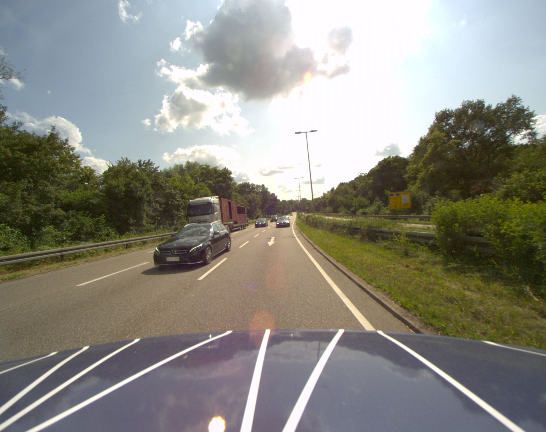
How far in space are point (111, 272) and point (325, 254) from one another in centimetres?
810

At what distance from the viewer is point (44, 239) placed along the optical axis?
1040 cm

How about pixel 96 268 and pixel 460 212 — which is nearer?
pixel 460 212

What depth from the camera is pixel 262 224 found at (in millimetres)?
33541

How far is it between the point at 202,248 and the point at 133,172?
53.6 feet

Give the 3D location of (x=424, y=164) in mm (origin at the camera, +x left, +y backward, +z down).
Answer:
(-21641, -31862, -7275)

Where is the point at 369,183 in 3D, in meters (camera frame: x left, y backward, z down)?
(-30.37, -69.64, -10.24)

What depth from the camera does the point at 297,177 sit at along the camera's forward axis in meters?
52.9

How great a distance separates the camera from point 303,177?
173 feet

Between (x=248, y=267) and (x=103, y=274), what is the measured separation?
5.35 meters

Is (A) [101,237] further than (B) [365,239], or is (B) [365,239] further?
(A) [101,237]

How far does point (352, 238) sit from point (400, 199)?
72.1ft

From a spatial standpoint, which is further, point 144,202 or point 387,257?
point 144,202

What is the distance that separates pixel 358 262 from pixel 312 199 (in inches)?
672

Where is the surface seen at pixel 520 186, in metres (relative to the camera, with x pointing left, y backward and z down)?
(-18.91, -17.12, -2.25)

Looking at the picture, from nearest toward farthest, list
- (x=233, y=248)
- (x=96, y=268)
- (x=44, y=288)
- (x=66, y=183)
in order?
(x=44, y=288) → (x=96, y=268) → (x=233, y=248) → (x=66, y=183)

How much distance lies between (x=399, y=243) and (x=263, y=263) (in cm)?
440

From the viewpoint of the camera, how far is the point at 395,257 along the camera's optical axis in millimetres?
6595

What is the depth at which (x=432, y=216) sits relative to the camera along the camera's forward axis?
510cm

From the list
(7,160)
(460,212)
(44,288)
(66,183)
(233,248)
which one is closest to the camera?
(460,212)

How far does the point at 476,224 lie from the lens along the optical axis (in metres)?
4.42

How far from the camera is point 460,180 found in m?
35.2

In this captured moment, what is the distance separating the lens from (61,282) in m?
6.87
